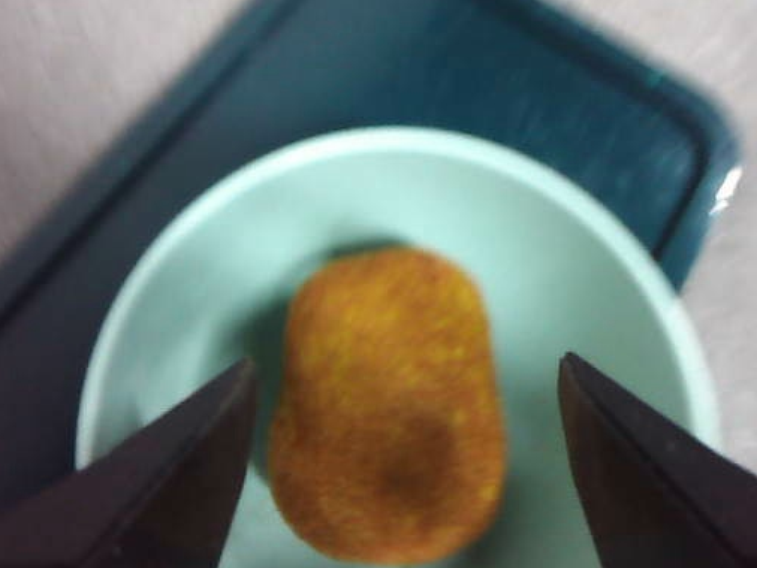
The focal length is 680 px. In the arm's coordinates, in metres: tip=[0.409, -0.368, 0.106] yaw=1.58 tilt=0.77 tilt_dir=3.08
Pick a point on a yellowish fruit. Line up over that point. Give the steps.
Yellowish fruit: at (388, 422)
Going straight down, the gripper lands at: (408, 397)
Offset right in the image ≈ -0.005 m
Offset up in the image ≈ -0.005 m
Image right, in the arm's axes = (cos(yaw), sin(yaw)) = (cos(1.58), sin(1.58)) = (-0.009, 1.000)
Image up, in the arm's axes = (-sin(yaw), cos(yaw)) = (-1.000, -0.009)
Move = offset right * image right + offset up * image up = -0.005 * (-0.009, 1.000) + (-0.005) * (-1.000, -0.009) = (0.005, -0.005) m
New position = tip + move = (0.409, -0.368) + (0.005, -0.005) = (0.414, -0.373) m
Length of the move = sqrt(0.005^2 + (-0.005)^2) = 0.007 m
Lined up before the move (within 0.02 m)? 0.007 < 0.02, so yes
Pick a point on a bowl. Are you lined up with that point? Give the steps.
Bowl: at (609, 287)
Going straight down, the gripper lands at: (408, 397)
Offset right in the image ≈ 0.045 m
Offset up in the image ≈ 0.024 m
Image right, in the arm's axes = (cos(yaw), sin(yaw)) = (cos(1.58), sin(1.58)) = (-0.009, 1.000)
Image up, in the arm's axes = (-sin(yaw), cos(yaw)) = (-1.000, -0.009)
Move = offset right * image right + offset up * image up = 0.045 * (-0.009, 1.000) + 0.024 * (-1.000, -0.009) = (-0.024, 0.045) m
New position = tip + move = (0.409, -0.368) + (-0.024, 0.045) = (0.385, -0.323) m
Length of the move = sqrt((-0.024)^2 + 0.045^2) = 0.051 m
Lined up (within 0.02 m)? 0.051 >= 0.02, so no
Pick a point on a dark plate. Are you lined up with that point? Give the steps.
Dark plate: at (489, 63)
Going straight down, the gripper lands at: (408, 397)
Offset right in the image ≈ 0.031 m
Offset up in the image ≈ 0.118 m
Image right, in the arm's axes = (cos(yaw), sin(yaw)) = (cos(1.58), sin(1.58)) = (-0.009, 1.000)
Image up, in the arm's axes = (-sin(yaw), cos(yaw)) = (-1.000, -0.009)
Move = offset right * image right + offset up * image up = 0.031 * (-0.009, 1.000) + 0.118 * (-1.000, -0.009) = (-0.118, 0.030) m
New position = tip + move = (0.409, -0.368) + (-0.118, 0.030) = (0.291, -0.338) m
Length of the move = sqrt((-0.118)^2 + 0.030^2) = 0.122 m
Lined up (within 0.02 m)? 0.122 >= 0.02, so no
